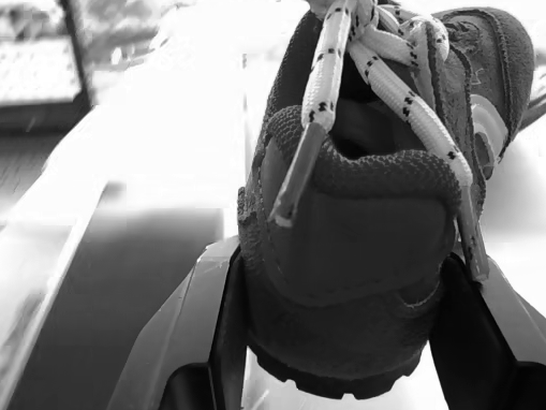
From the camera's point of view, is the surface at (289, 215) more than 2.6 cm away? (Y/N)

Y

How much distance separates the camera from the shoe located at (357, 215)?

6.4 cm

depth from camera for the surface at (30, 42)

50.3 cm

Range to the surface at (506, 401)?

6.1 cm

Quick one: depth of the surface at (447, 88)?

7.9 cm

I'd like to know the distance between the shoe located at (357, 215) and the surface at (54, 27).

55.4 cm

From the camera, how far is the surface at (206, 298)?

7.1 cm

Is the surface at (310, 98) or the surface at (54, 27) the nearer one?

the surface at (310, 98)

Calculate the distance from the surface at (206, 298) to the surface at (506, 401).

5.0 cm

